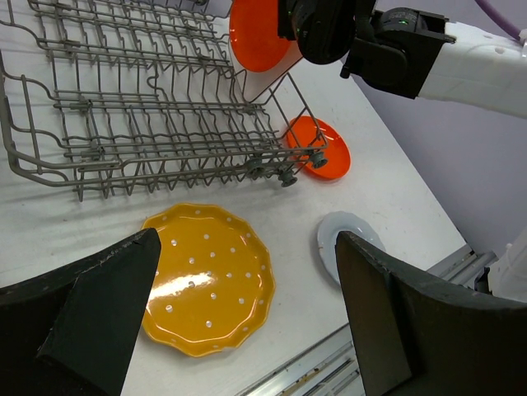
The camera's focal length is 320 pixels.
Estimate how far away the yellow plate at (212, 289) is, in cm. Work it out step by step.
True size ≈ 19.0 cm
Edges: (208, 205), (208, 353)
Apparent size = 353 − 205 = 148 px
Distance from the camera = focal length × true size / apparent size = 320 × 19.0 / 148 = 41.1 cm
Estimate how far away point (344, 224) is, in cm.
57.2
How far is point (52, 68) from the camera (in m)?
0.472
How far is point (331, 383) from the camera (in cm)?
43.3
